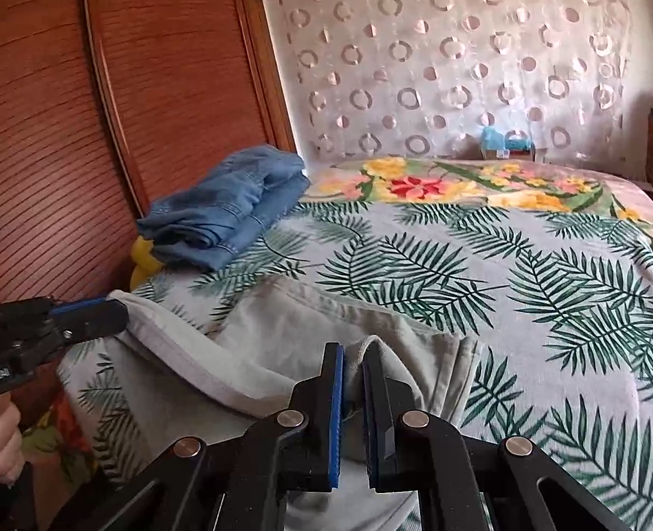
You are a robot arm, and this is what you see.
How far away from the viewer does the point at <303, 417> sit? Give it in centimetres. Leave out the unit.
7.9
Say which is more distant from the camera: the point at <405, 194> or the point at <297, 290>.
point at <405, 194>
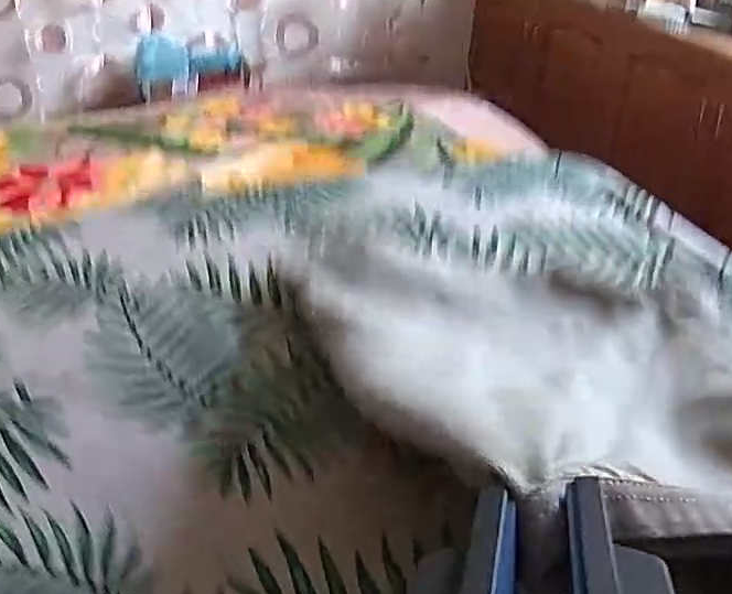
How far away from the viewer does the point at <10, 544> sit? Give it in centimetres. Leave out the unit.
22.3
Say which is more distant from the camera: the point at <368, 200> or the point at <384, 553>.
point at <368, 200>
